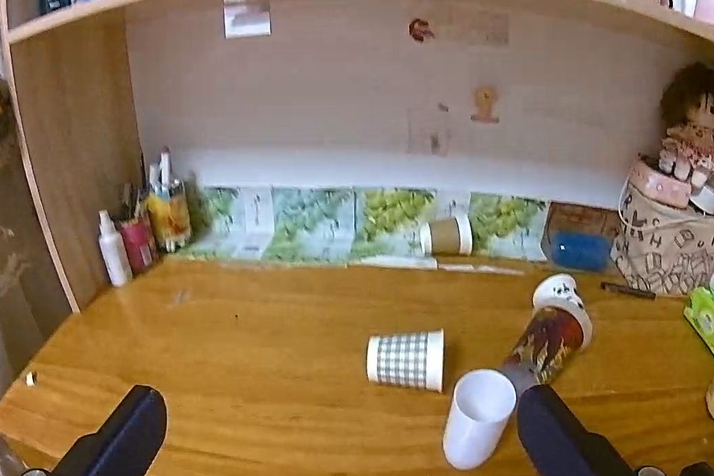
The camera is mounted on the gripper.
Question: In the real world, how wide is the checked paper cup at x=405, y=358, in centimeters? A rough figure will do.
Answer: 6 cm

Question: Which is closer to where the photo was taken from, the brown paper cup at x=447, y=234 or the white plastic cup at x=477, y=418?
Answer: The white plastic cup

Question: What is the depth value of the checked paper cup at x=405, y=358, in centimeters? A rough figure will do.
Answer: 44 cm

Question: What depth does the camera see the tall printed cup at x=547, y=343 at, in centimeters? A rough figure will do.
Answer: 43 cm

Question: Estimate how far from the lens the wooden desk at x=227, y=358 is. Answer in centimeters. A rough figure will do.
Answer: 52 cm

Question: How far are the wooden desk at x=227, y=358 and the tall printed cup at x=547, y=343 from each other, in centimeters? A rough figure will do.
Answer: 39 cm

